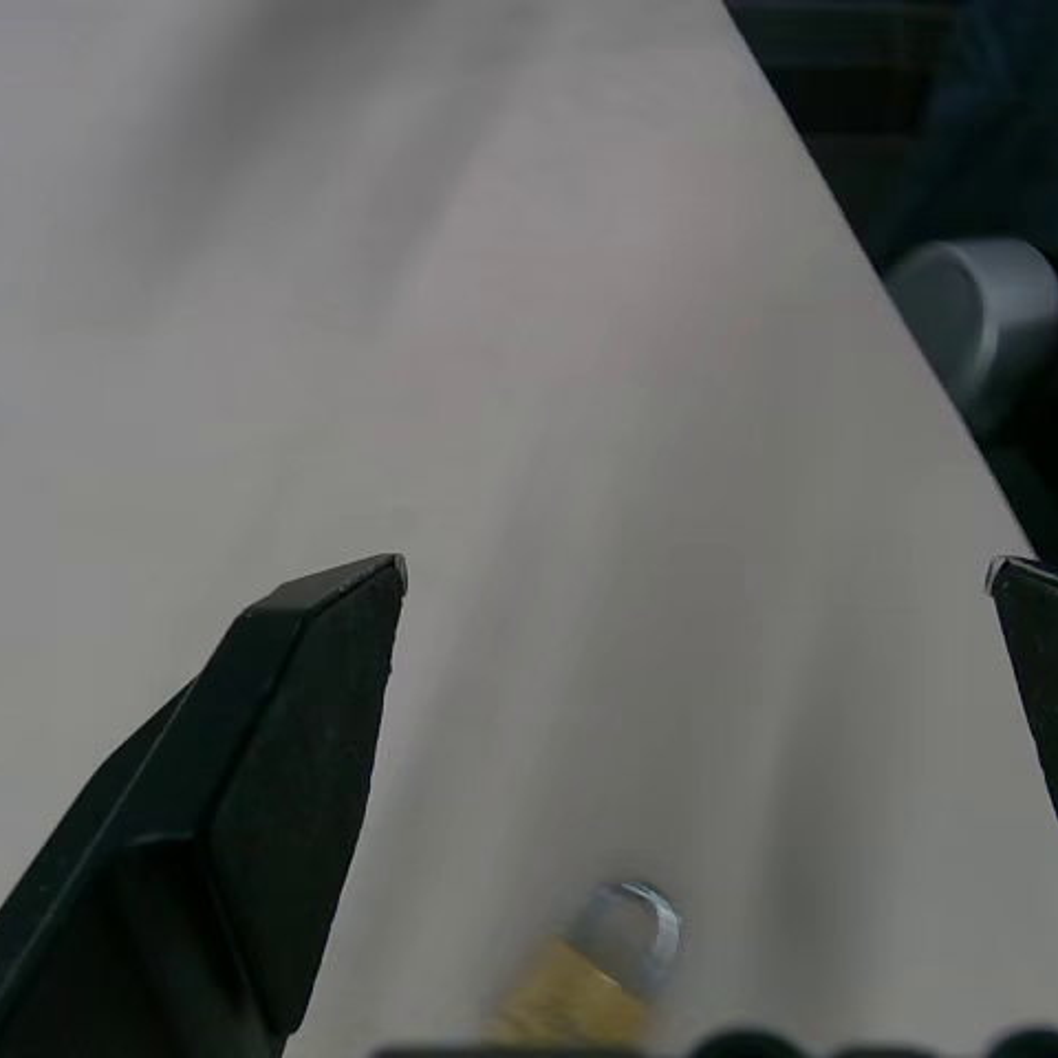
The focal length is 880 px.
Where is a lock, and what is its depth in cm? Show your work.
Pixel: (594, 981)
Endpoints: (548, 946), (644, 1021)
Apparent size = sqrt((644 - 548)^2 + (1021 - 946)^2) = 122 px
Physical size: about 2.1 cm
Distance from the camera = focal length * physical size / apparent size = 880 * 2.1 / 122 = 15.1 cm
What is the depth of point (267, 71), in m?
0.301
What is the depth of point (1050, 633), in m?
0.089
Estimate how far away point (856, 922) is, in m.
0.159
